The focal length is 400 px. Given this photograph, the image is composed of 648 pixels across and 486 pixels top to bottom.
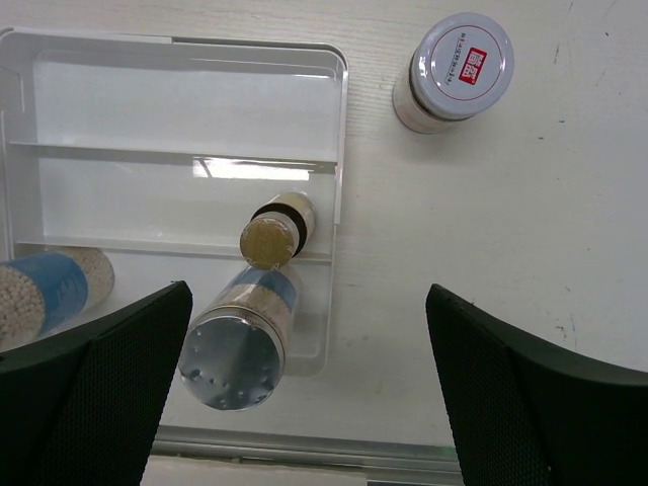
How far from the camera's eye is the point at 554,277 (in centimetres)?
35.9

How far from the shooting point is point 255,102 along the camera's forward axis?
0.334m

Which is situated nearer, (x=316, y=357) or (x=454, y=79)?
(x=454, y=79)

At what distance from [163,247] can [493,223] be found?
29.6 cm

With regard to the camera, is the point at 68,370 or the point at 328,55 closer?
the point at 68,370

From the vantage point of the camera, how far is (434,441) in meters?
0.387

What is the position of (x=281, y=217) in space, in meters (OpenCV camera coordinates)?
(-0.023, -0.017, 0.215)

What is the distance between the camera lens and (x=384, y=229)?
355mm

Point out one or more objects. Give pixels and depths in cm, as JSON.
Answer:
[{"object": "yellow bottle", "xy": [271, 238], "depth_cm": 20.2}]

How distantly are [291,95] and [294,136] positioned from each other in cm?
3.3

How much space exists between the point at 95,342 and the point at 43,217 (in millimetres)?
332

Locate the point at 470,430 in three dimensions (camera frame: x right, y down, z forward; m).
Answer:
(0.039, 0.049, 0.106)

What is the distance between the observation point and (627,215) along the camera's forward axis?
13.72 inches

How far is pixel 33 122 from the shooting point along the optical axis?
0.334 m

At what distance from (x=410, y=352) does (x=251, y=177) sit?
0.217 meters

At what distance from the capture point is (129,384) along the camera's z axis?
0.104 m

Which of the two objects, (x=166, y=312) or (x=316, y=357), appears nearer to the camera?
(x=166, y=312)

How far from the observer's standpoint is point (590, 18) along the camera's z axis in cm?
32.4
